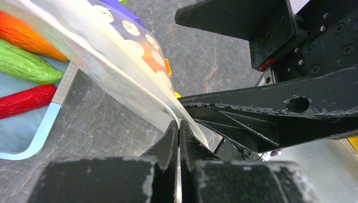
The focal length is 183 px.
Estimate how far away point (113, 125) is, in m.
0.31
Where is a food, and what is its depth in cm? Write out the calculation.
Position in the image: (25, 67)
Endpoints: (21, 79), (33, 54)
Size in the image = √((33 − 21)² + (79 − 54)²) = 28 px
Actual size ≈ 3.9 cm
Distance = focal length × actual size ÷ size in the image = 183 × 3.9 ÷ 28 = 25.5 cm
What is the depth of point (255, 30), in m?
0.17
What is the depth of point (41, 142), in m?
0.19
